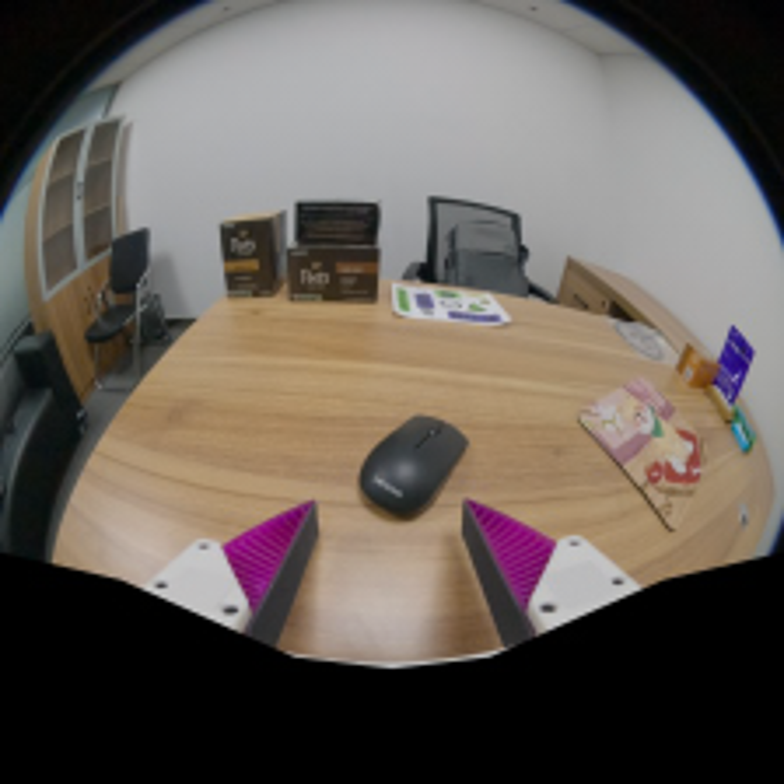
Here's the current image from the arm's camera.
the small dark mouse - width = 54 millimetres.
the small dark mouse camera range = 219 millimetres.
